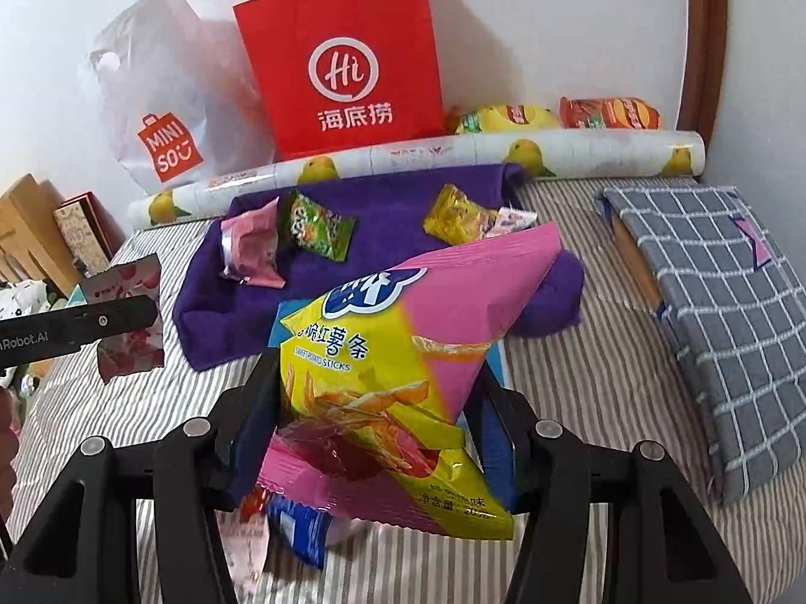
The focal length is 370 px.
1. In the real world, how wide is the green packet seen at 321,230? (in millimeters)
I'd estimate 46mm.
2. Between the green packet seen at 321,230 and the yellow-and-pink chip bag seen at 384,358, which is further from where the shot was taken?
Looks like the green packet.
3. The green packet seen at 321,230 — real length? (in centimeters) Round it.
Roughly 7cm at its longest.
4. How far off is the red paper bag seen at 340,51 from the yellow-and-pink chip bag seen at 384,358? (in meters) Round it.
Around 0.40m.
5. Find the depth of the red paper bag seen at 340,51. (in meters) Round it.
About 0.38m from the camera.
